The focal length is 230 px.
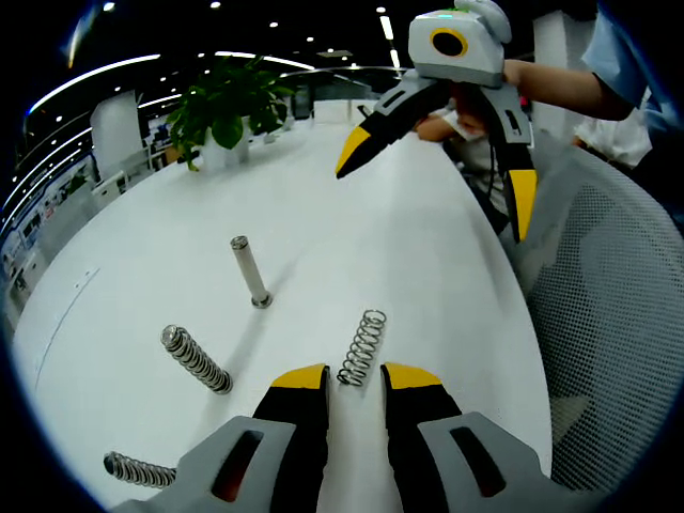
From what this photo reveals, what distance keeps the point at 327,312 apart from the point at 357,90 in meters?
6.021

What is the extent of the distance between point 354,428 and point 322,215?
0.757 ft

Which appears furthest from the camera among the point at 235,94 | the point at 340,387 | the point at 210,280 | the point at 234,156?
the point at 234,156

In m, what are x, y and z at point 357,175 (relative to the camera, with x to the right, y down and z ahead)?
(0.011, -0.150, 0.387)

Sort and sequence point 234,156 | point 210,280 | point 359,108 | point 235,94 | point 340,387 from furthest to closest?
point 359,108 > point 234,156 > point 235,94 > point 210,280 > point 340,387

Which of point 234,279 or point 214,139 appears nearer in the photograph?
point 234,279

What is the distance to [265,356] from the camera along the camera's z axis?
0.133 metres

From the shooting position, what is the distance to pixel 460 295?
0.564 ft

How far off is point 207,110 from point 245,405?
554mm

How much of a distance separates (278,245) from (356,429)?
0.185m

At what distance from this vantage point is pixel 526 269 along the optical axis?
0.191m

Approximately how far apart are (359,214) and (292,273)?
0.122 meters

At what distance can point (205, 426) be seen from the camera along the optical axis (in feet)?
0.287

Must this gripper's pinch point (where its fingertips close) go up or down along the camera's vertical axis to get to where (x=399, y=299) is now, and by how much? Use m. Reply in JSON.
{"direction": "up", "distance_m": 0.028}

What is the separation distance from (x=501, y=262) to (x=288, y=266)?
21.7cm

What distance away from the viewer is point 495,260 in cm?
20.6

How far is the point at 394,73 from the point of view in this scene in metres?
4.104

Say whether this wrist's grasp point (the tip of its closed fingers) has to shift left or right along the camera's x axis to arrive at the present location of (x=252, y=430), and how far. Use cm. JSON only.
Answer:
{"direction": "left", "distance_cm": 3.4}

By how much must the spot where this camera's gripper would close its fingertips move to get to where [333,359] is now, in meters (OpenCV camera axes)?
(-0.015, 0.004, 0.018)

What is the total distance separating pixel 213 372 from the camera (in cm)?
10.0

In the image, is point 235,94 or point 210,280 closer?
point 210,280

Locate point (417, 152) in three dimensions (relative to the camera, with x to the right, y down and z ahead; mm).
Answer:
(184, -301, 567)

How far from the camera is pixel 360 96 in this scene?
178.69 inches

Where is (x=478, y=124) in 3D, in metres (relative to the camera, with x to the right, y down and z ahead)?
(0.119, -0.127, 0.161)

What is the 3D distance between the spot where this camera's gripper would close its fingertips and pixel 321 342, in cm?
3.6

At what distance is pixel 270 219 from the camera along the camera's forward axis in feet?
0.882

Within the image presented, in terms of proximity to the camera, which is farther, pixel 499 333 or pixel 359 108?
pixel 359 108
